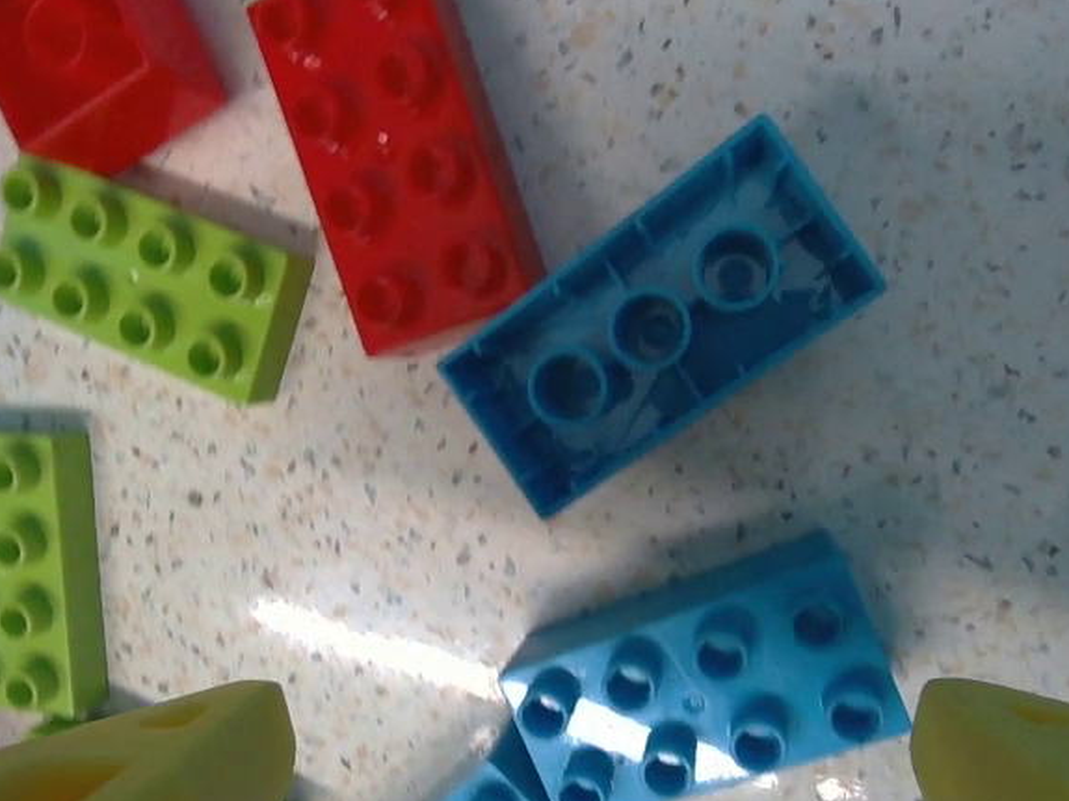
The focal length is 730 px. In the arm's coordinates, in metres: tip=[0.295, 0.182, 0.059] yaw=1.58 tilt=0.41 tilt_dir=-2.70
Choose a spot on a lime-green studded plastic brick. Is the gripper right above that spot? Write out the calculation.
Lime-green studded plastic brick: at (199, 300)
Going straight down, the gripper lands at: (631, 632)
Offset right in the image ≈ -0.084 m
Offset up in the image ≈ 0.060 m
Image right, in the arm's axes = (cos(yaw), sin(yaw)) = (cos(1.58), sin(1.58)) = (-0.009, 1.000)
Image up, in the arm's axes = (-sin(yaw), cos(yaw)) = (-1.000, -0.009)
Move = offset right · image right + offset up · image up = -0.084 · (-0.009, 1.000) + 0.060 · (-1.000, -0.009) = (-0.059, -0.085) m
Target = tip + move = (0.295, 0.182) + (-0.059, -0.085) = (0.236, 0.097) m
Length of the move = √((-0.059)² + (-0.085)²) = 0.103 m
Lined up (within 0.02 m)? 0.103 ≥ 0.02, so no
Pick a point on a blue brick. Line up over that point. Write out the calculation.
Blue brick: at (731, 270)
Going straight down, the gripper lands at: (631, 632)
Offset right in the image ≈ 0.017 m
Offset up in the image ≈ 0.060 m
Image right, in the arm's axes = (cos(yaw), sin(yaw)) = (cos(1.58), sin(1.58)) = (-0.009, 1.000)
Image up, in the arm's axes = (-sin(yaw), cos(yaw)) = (-1.000, -0.009)
Move = offset right · image right + offset up · image up = 0.017 · (-0.009, 1.000) + 0.060 · (-1.000, -0.009) = (-0.060, 0.016) m
Target = tip + move = (0.295, 0.182) + (-0.060, 0.016) = (0.235, 0.198) m
Length of the move = √((-0.060)² + 0.016²) = 0.062 m
Already lined up (within 0.02 m)? 0.062 ≥ 0.02, so no
